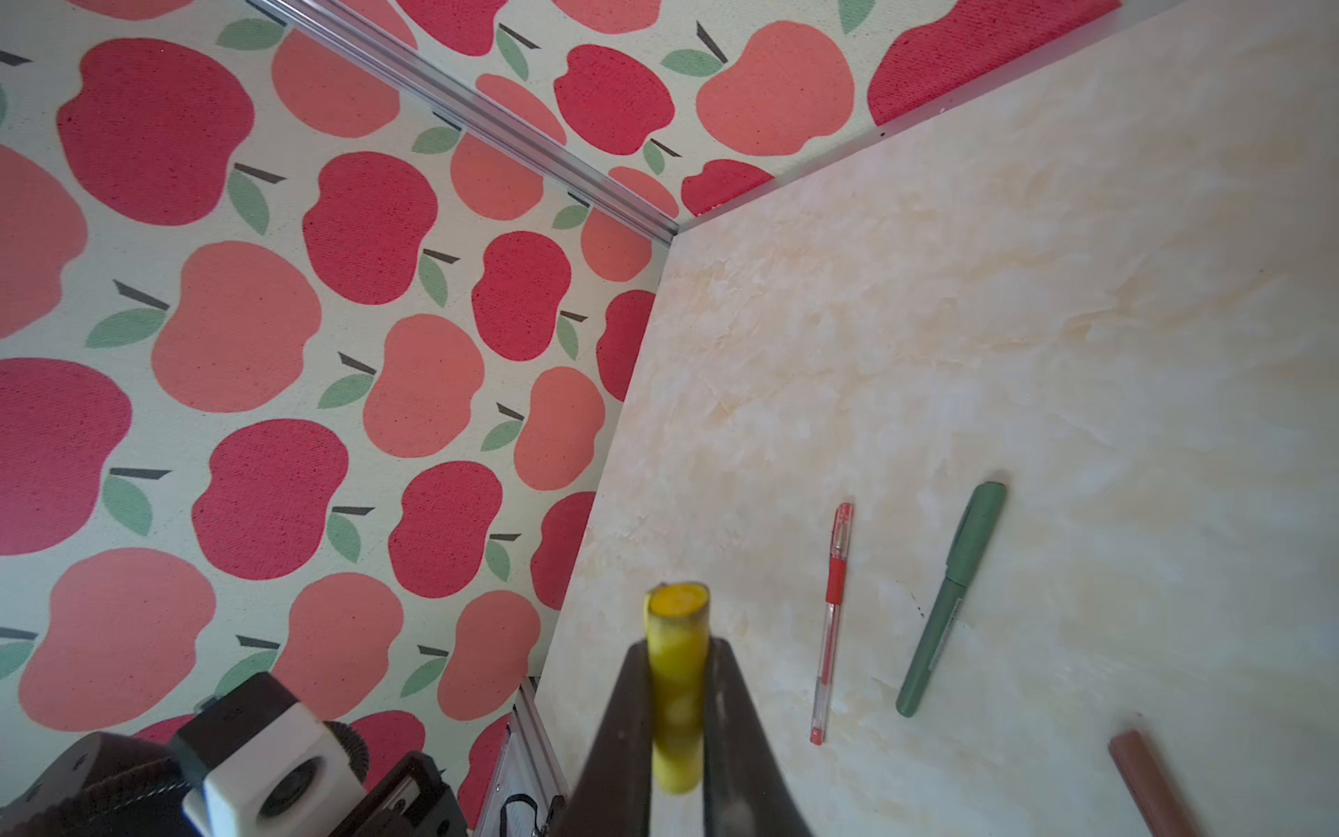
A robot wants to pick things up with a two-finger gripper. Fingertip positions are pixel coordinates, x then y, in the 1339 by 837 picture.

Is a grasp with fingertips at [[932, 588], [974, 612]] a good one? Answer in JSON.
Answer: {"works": true}

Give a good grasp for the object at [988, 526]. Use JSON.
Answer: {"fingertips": [[926, 584], [981, 617]]}

